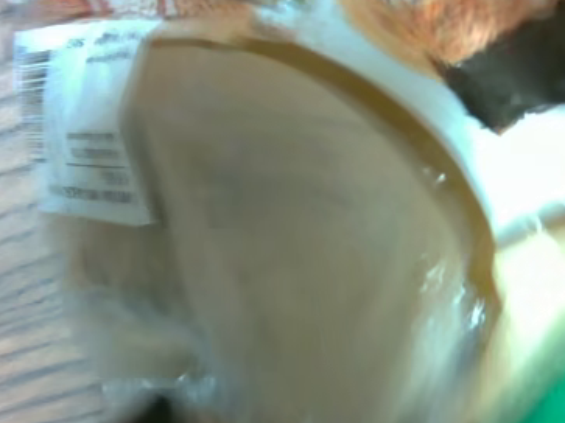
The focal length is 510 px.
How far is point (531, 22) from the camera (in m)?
0.167
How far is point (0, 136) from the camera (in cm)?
14.0
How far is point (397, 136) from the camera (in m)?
0.164
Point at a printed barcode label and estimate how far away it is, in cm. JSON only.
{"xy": [73, 56], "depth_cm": 13.8}
